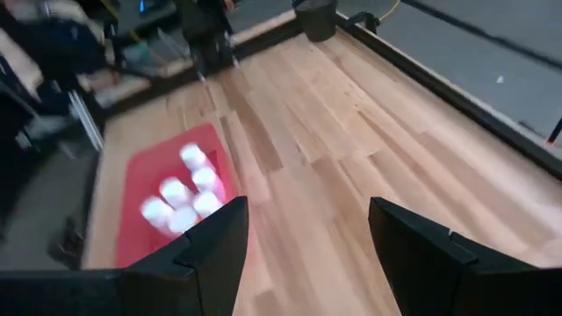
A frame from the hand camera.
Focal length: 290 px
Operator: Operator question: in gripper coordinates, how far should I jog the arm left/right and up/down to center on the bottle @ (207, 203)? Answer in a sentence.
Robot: You'd move 128 mm left and 158 mm down.
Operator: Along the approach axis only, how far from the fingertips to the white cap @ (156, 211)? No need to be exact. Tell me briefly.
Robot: Approximately 292 mm.
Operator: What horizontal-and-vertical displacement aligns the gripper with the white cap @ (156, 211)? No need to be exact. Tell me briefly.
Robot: Roughly 214 mm left and 179 mm down.
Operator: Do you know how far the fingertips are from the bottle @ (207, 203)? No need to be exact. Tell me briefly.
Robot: My estimate: 347 mm.
